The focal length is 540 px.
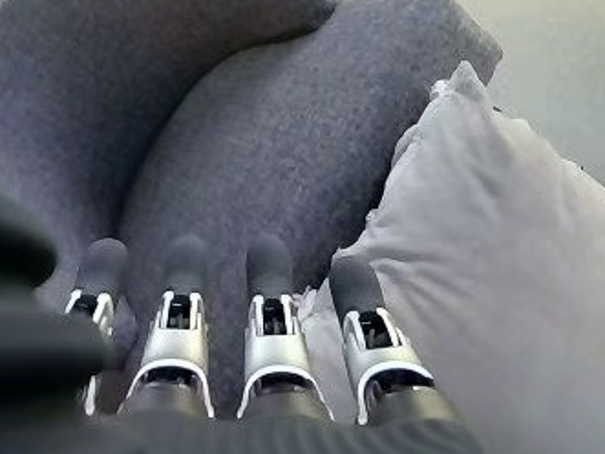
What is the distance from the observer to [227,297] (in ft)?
2.01

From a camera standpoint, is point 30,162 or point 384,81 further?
point 30,162

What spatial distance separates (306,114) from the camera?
2.067 ft

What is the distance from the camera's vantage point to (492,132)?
0.54 meters

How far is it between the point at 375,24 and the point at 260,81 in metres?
0.19

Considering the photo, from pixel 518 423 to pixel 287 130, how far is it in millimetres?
374

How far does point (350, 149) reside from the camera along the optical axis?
58.4 cm

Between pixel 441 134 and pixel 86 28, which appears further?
pixel 86 28

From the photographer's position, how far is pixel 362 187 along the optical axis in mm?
595

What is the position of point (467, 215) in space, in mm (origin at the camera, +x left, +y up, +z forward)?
(-148, 13, 539)

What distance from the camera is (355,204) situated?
1.961 feet

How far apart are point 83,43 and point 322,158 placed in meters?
0.57

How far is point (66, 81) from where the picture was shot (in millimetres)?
896

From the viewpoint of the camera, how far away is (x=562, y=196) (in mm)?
552

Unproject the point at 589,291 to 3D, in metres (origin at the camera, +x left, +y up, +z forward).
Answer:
(-0.260, -0.057, 0.571)

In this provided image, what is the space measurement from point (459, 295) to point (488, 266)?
0.124 feet

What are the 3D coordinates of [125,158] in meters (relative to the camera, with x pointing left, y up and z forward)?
(0.329, 0.126, 0.969)

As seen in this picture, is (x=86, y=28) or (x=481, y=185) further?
(x=86, y=28)

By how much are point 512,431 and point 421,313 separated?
0.522 feet

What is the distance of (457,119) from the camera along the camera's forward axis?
0.54 m

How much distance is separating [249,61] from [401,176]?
1.210 ft
